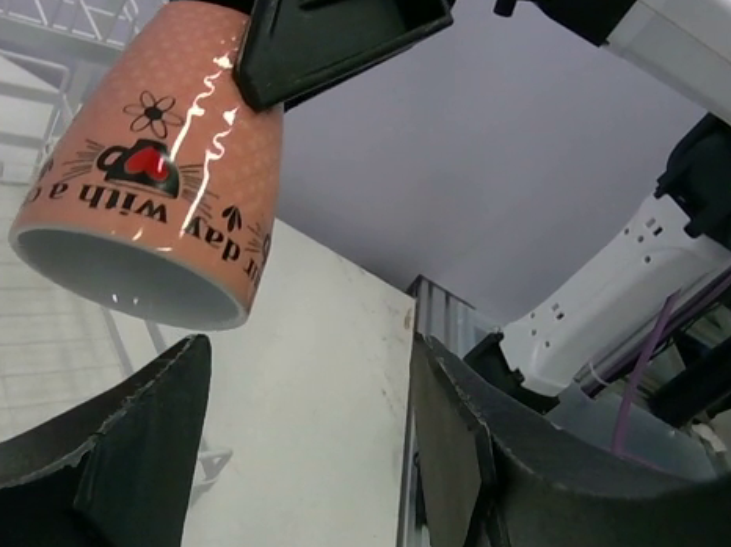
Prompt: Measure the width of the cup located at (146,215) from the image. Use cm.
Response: Close to 5.8 centimeters.

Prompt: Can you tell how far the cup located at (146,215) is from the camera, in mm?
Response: The camera is 146 millimeters from the cup located at (146,215).

